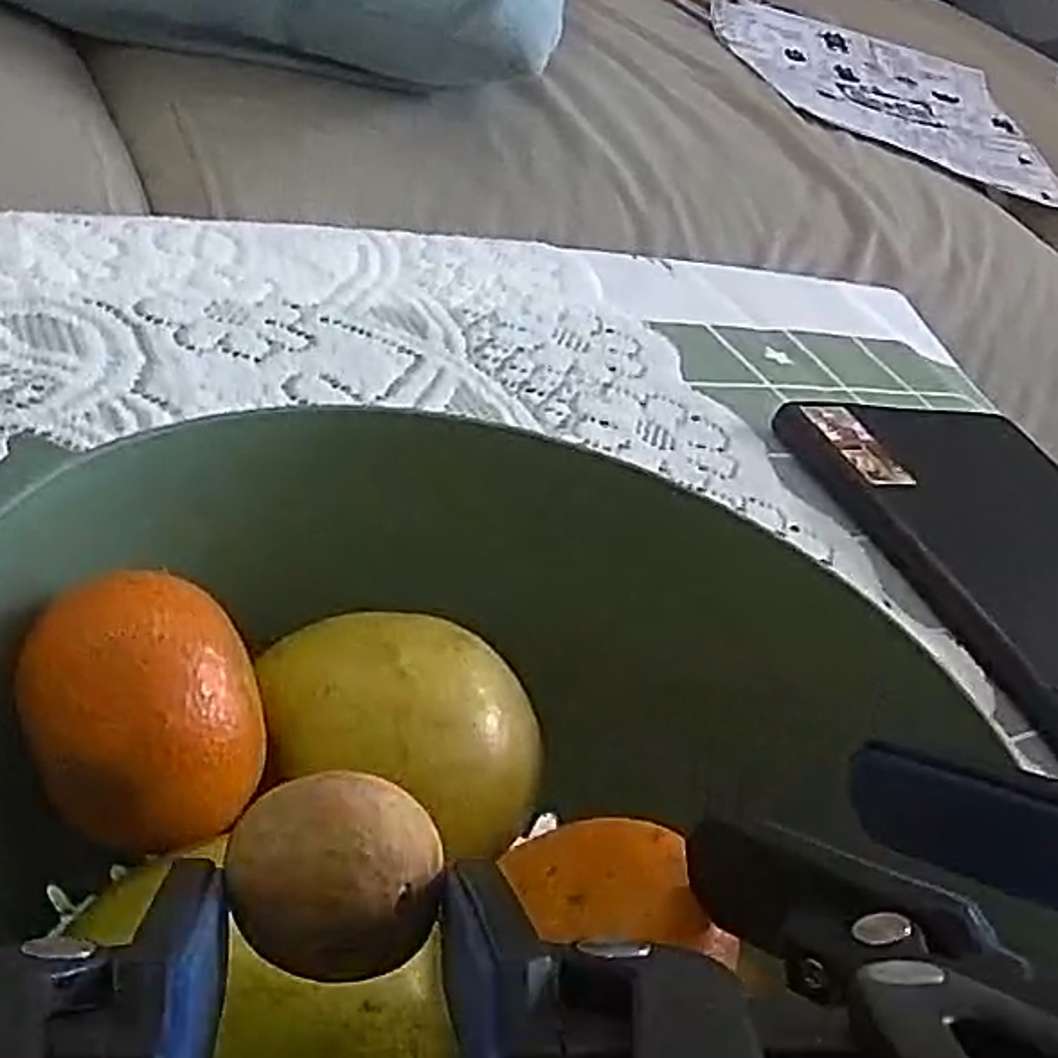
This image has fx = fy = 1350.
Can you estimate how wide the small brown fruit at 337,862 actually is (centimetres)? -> 2.4 cm
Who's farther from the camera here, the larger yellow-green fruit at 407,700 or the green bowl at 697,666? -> the green bowl
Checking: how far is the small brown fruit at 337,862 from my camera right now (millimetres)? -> 145 mm
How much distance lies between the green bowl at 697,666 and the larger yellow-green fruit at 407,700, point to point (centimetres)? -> 7.5 cm
